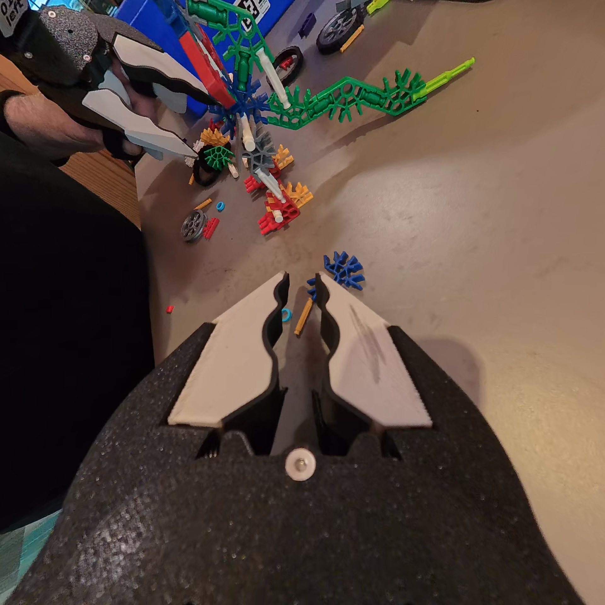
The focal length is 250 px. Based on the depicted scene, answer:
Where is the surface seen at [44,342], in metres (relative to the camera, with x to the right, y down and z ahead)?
(-0.186, 0.029, 0.183)

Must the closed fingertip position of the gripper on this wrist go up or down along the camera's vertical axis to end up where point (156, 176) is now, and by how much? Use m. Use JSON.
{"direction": "up", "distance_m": 0.175}

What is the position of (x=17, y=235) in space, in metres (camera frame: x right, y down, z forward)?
(-0.210, -0.049, 0.187)

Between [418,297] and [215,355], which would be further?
[418,297]

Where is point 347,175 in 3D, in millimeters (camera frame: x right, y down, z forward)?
(33, -95, 189)

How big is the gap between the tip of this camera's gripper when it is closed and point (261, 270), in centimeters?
6.3

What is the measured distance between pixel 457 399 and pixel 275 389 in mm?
50

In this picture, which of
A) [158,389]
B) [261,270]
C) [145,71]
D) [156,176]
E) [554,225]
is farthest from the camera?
[156,176]

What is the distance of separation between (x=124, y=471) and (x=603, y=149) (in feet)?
0.694

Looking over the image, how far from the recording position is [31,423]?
6.67 inches

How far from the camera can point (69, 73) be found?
0.224m

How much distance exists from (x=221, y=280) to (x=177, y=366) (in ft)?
0.525

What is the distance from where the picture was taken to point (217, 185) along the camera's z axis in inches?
11.11

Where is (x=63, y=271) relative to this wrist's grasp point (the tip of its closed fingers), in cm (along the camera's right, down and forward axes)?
(-19.8, -1.1, 5.7)

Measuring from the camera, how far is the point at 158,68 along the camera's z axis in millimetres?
244

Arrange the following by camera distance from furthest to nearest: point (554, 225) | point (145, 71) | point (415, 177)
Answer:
1. point (145, 71)
2. point (415, 177)
3. point (554, 225)

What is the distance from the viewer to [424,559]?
0.040m

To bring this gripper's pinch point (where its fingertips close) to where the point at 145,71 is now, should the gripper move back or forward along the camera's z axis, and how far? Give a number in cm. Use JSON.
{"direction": "forward", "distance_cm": 9.2}

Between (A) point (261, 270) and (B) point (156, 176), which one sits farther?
(B) point (156, 176)

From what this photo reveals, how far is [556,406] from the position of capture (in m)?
0.098

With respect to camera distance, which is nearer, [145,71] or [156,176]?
[145,71]

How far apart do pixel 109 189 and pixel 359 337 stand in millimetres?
923

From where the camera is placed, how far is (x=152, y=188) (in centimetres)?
37.6

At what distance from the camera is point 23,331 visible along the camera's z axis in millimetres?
176

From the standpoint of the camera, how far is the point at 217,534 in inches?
1.67

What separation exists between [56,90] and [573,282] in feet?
1.297

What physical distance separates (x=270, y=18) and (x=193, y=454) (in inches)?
18.70
